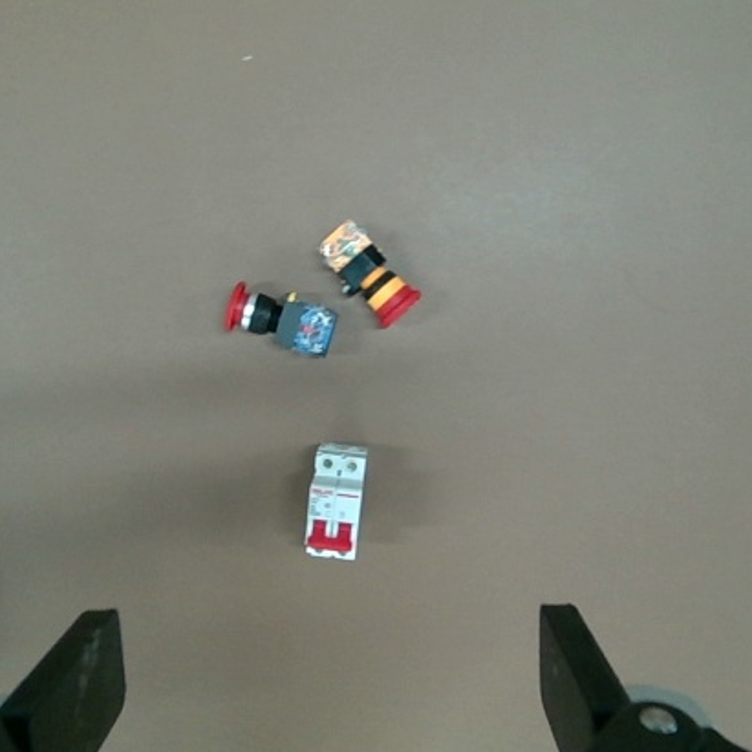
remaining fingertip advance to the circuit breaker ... 32 centimetres.
